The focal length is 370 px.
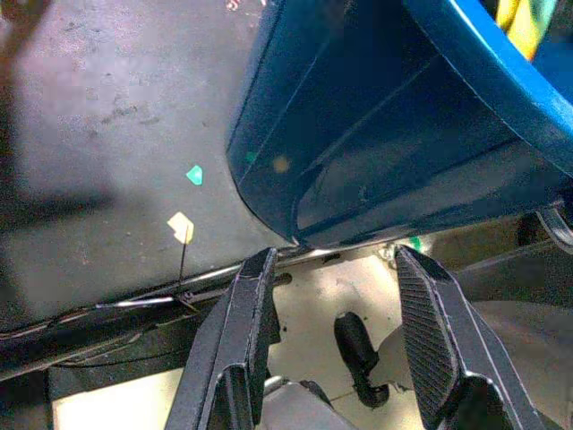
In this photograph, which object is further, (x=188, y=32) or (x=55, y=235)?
(x=188, y=32)

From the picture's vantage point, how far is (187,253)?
1.068 ft

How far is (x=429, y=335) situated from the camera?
0.084 metres

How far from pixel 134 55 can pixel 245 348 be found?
0.389m

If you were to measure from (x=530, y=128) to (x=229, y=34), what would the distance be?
36.7 cm

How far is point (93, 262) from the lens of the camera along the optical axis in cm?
30.4

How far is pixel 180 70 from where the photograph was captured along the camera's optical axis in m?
0.381

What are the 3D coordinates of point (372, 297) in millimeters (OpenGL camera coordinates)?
(168, -172, -767)

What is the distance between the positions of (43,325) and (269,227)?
20.5 centimetres

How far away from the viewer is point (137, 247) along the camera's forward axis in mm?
316

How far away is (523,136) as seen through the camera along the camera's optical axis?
13.5cm

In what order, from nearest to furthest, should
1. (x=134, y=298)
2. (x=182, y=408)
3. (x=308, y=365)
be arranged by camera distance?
(x=182, y=408), (x=134, y=298), (x=308, y=365)

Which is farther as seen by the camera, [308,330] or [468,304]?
[308,330]

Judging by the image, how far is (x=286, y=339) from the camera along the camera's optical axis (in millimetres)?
704

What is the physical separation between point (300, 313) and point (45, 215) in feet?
1.694

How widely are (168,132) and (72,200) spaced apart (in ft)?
0.347

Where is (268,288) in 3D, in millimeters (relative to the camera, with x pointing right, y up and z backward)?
(-6, -19, -94)

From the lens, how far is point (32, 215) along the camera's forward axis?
0.304 metres

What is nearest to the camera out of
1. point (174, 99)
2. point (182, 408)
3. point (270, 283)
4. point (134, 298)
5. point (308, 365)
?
point (182, 408)

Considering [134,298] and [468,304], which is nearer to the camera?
[468,304]

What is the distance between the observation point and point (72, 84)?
0.348 metres

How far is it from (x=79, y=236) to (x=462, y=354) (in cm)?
31.8

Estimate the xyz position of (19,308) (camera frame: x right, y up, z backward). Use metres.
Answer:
(-0.211, -0.072, -0.281)
